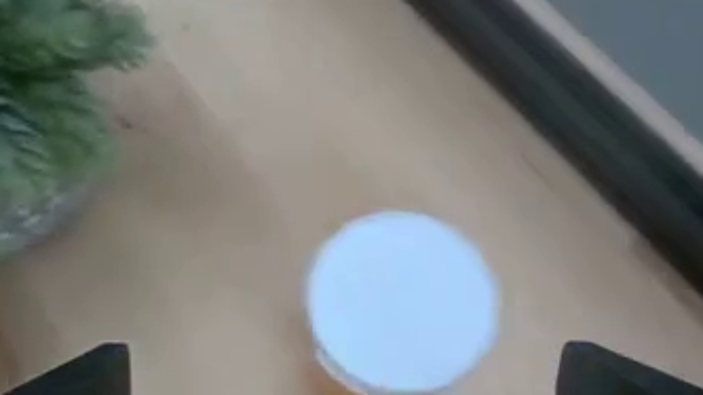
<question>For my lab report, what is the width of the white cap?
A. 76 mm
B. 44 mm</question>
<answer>B</answer>
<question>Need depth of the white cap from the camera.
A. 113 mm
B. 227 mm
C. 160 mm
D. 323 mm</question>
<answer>C</answer>
